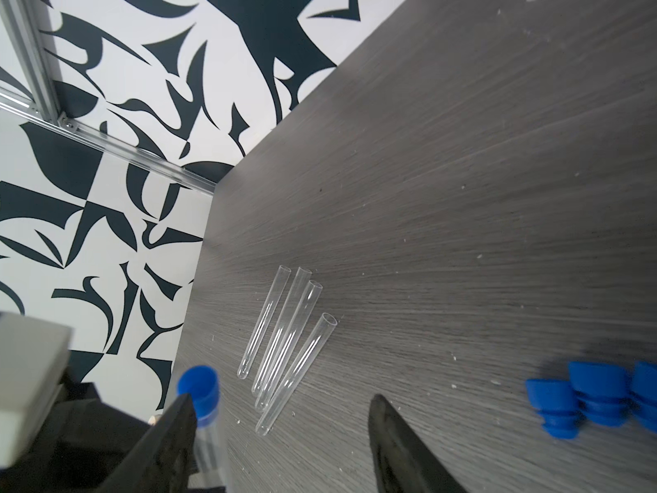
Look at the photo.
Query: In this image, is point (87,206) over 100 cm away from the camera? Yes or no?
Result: No.
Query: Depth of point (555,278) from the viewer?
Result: 15.4 cm.
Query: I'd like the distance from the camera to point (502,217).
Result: 18.1 cm.
